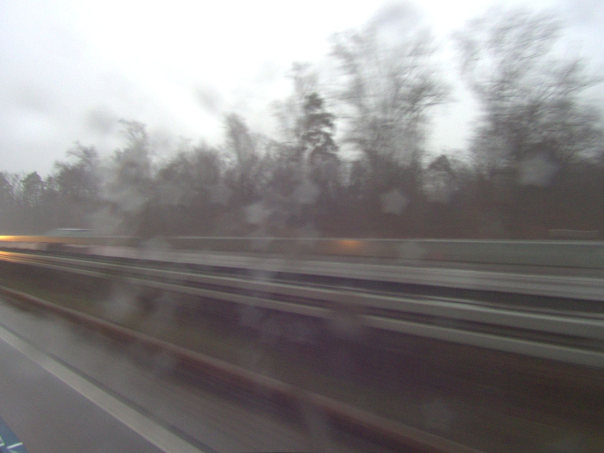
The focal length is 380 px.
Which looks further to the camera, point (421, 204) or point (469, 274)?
point (421, 204)

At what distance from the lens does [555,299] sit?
133 inches

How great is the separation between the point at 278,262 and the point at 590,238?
9.81ft

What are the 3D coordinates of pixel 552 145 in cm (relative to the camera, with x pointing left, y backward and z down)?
(-1789, -2789, -566)

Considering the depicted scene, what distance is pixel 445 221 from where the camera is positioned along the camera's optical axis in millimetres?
29925

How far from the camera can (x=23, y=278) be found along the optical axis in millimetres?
9887

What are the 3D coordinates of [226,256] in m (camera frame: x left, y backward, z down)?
(1.05, -5.19, 0.41)

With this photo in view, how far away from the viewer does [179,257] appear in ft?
20.2

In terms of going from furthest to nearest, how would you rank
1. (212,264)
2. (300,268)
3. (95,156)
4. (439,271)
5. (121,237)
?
1. (95,156)
2. (121,237)
3. (212,264)
4. (300,268)
5. (439,271)

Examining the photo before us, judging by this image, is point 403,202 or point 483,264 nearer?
point 483,264

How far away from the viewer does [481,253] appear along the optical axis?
3.22 m

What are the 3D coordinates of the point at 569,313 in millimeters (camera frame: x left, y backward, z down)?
(-2221, -3255, 700)

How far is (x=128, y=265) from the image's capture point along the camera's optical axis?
23.4 feet

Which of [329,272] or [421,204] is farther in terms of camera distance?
[421,204]

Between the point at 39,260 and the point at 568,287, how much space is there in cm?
1131

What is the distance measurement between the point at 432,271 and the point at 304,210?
1477 millimetres

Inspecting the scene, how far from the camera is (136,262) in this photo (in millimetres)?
7693

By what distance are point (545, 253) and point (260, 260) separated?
3019 mm

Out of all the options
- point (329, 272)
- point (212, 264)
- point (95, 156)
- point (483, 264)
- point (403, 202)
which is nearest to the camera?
point (483, 264)

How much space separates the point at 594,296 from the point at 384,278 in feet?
5.76

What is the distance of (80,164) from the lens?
64656mm

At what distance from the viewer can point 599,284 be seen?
2.92 meters

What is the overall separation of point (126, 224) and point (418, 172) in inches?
1914
